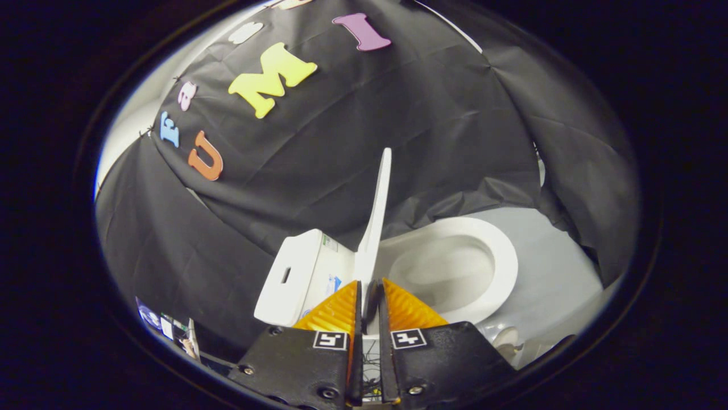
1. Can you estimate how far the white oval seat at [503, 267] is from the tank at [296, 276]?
515mm
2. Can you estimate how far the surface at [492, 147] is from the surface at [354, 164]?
730mm
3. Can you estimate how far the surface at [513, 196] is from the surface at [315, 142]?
1078mm
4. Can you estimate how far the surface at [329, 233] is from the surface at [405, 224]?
536mm
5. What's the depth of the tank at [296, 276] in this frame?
445mm
